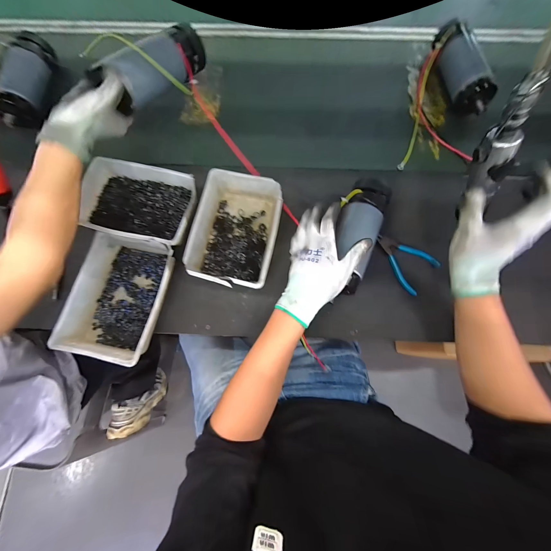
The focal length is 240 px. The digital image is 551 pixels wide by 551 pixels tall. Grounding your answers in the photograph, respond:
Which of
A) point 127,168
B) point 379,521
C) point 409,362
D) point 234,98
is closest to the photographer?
point 379,521

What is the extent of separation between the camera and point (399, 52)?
61.7 centimetres

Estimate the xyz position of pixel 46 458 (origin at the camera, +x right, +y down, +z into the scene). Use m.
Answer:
(-0.570, 0.455, 0.598)

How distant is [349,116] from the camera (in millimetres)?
586

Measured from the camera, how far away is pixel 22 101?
52.3 cm

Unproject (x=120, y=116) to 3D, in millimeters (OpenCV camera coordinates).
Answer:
(-255, -261, 394)

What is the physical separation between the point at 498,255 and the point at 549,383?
1.466 m

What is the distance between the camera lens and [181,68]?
435 millimetres

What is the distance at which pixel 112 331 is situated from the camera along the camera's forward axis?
424mm

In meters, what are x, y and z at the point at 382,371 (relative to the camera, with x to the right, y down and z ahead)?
(0.527, 0.473, 1.187)

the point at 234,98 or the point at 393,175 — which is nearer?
the point at 393,175

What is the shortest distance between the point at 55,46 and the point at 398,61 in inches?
33.56

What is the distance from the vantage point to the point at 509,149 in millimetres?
291

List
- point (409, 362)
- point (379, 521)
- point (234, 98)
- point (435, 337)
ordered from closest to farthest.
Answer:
point (379, 521), point (435, 337), point (234, 98), point (409, 362)

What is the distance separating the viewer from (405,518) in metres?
0.274

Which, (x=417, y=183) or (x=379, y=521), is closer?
(x=379, y=521)

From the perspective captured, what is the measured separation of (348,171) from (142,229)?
1.358ft

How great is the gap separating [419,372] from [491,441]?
83.6cm

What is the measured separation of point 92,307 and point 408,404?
1.242 metres

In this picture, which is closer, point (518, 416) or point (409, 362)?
point (518, 416)

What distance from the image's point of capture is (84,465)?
105.8cm

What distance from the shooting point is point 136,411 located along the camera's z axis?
0.740 meters

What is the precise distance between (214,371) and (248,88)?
72.9 centimetres
